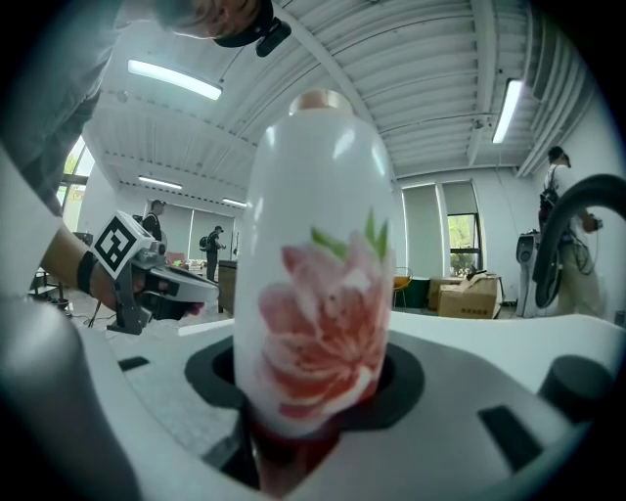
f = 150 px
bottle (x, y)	(317, 293)
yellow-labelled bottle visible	No.
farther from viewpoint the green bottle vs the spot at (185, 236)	Not in view.
